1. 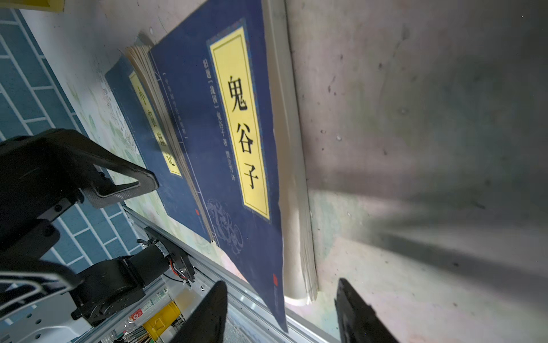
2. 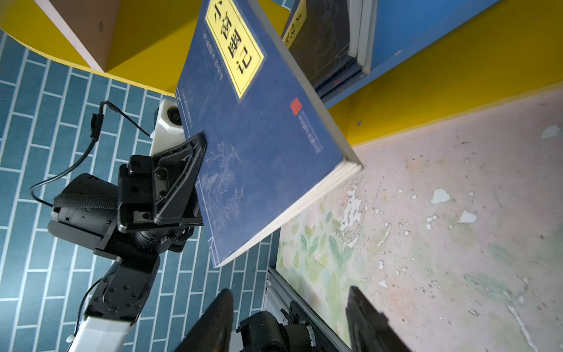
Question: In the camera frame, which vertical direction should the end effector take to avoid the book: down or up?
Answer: down

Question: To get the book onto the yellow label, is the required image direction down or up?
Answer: up

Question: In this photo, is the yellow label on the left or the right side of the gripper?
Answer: left

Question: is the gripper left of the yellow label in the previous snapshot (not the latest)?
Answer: Nope.

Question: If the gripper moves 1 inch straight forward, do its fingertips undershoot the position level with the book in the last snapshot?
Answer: Yep.

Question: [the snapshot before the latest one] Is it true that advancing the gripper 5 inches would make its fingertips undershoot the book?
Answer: Nope.

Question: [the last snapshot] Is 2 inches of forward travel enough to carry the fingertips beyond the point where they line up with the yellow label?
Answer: Nope.

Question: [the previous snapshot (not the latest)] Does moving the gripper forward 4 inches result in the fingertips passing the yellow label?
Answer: Yep.

